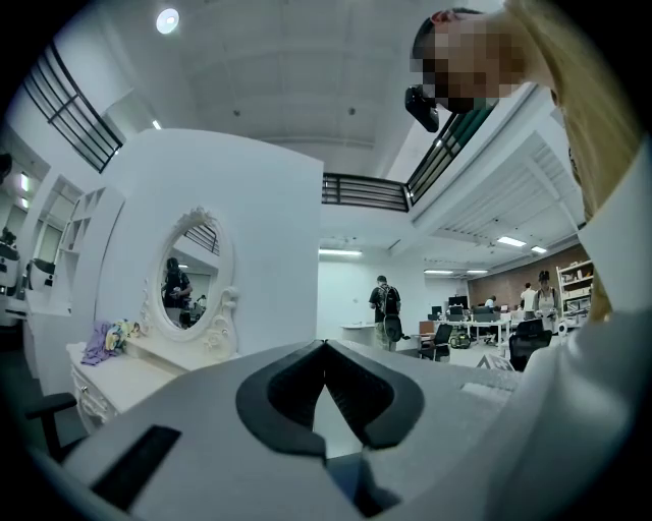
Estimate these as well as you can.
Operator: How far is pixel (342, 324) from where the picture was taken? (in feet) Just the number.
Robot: 10.8
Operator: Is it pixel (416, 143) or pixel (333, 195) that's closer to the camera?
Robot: pixel (333, 195)
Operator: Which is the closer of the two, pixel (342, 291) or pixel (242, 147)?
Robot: pixel (242, 147)
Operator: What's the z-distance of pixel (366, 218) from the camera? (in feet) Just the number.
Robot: 9.0
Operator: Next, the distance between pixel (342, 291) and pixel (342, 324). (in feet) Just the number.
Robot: 2.4
